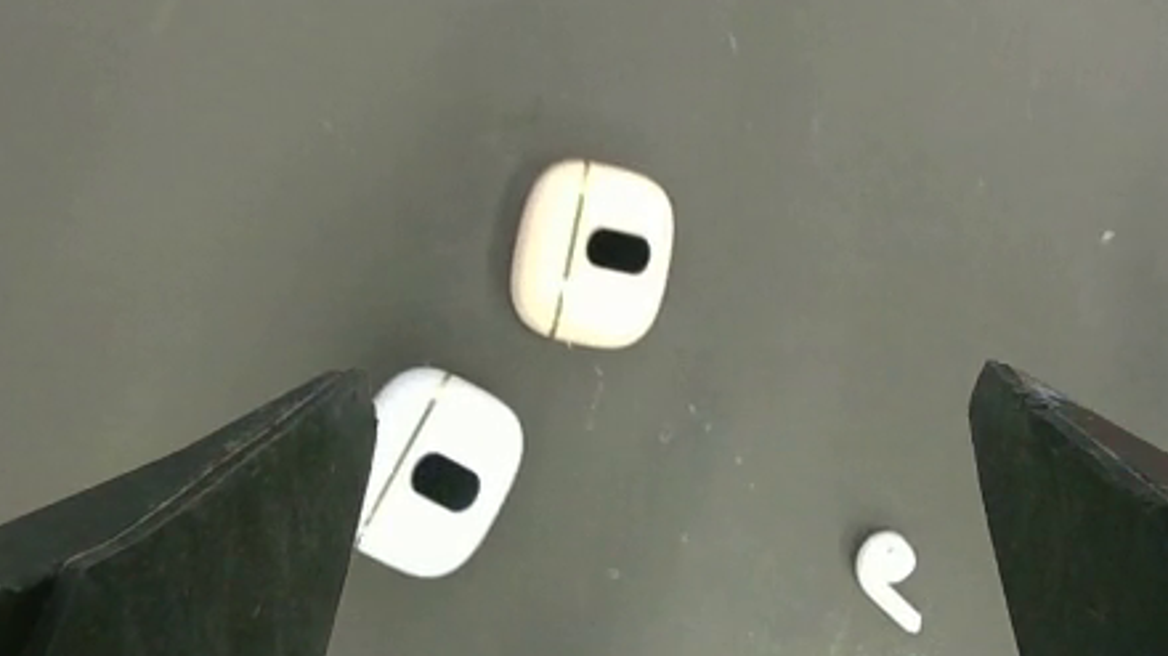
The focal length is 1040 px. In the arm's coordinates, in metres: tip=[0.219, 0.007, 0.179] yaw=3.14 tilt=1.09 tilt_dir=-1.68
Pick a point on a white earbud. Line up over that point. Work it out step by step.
White earbud: at (887, 559)
Going straight down, the gripper lands at: (566, 439)
Error right in the image ≈ 0.098 m
Error up in the image ≈ -0.036 m
Image right, in the arm's axes = (cos(yaw), sin(yaw)) = (cos(3.14), sin(3.14)) = (-1.000, 0.002)
Image up, in the arm's axes = (-sin(yaw), cos(yaw)) = (-0.002, -1.000)
Move = error right × image right + error up × image up = 0.098 × (-1.000, 0.002) + (-0.036) × (-0.002, -1.000) = (-0.098, 0.036) m
Target = tip + move = (0.219, 0.007) + (-0.098, 0.036) = (0.121, 0.043) m
Distance to move = √((-0.098)² + 0.036²) = 0.104 m
Lined up to begin with (within 0.02 m)? 0.104 ≥ 0.02, so no
